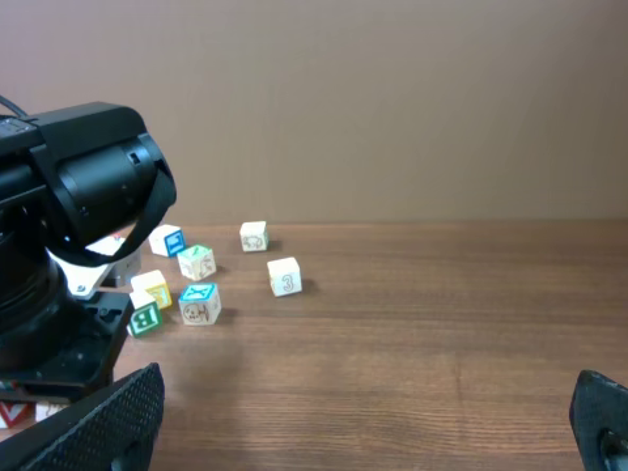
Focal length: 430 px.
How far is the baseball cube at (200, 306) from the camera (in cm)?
42.0
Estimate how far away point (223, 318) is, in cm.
42.8
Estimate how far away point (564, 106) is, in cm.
56.7
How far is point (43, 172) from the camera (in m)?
0.204
